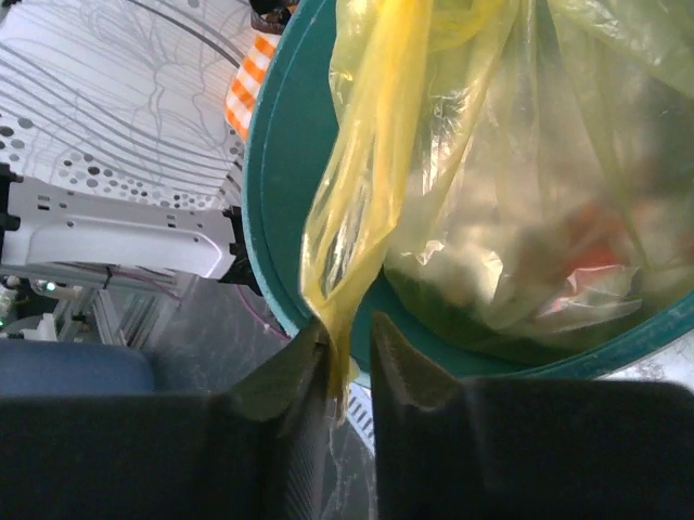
Tell me how far into the scene pixel (350, 468) sits, measured from the camera. Roughly is fine.

18 inches

Any idea how far pixel (350, 468) is from pixel (485, 404)? Roughly is fine.

18 inches

how far pixel (158, 337) from pixel (306, 153)
Roughly is fine.

28 inches

